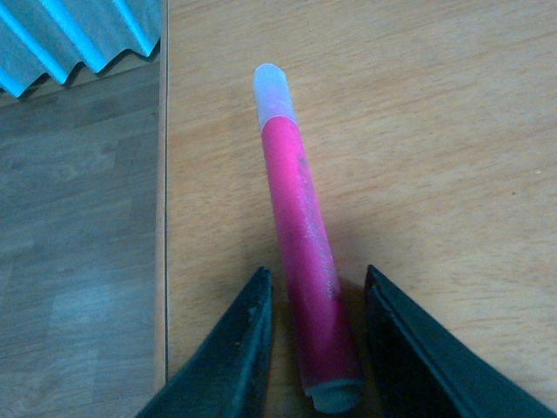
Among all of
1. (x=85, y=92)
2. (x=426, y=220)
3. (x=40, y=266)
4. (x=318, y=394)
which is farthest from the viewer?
(x=85, y=92)

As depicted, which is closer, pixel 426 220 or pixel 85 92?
pixel 426 220

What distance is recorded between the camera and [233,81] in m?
0.18

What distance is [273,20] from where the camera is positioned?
0.20 meters

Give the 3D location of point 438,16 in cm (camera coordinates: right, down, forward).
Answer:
(7.8, -9.7, 16.8)

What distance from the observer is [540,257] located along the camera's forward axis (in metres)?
0.10

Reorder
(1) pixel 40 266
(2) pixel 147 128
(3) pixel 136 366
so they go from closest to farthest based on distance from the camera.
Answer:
(3) pixel 136 366 < (1) pixel 40 266 < (2) pixel 147 128

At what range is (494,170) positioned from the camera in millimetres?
117

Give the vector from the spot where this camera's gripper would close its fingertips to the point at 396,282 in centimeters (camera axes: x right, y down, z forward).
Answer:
(2.7, -0.1, 0.3)

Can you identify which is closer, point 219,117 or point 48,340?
point 219,117

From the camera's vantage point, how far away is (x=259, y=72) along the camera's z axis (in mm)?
152

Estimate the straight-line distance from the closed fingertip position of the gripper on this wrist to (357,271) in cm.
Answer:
1.8

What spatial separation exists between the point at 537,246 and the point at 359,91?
9.0cm

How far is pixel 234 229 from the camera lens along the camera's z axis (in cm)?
12.9

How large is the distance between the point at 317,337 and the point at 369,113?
9.5 cm

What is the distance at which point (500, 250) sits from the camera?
0.10 meters

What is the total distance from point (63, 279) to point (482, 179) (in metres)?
0.88

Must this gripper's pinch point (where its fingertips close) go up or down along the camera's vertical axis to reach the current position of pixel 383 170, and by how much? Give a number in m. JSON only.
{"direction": "up", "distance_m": 0.037}

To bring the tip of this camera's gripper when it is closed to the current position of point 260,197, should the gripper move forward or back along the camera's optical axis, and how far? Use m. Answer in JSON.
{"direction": "forward", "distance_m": 0.032}

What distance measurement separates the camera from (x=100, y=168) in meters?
0.92

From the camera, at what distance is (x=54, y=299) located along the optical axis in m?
0.76

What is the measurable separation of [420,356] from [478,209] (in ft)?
0.21

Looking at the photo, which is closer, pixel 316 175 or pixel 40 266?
pixel 316 175

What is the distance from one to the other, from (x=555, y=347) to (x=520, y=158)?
6.1cm

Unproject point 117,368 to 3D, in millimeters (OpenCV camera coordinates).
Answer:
(-305, 294, 655)

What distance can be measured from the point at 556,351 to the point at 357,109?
0.10 metres

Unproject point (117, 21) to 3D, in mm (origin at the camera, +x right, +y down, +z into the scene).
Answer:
(-482, -577, 1029)
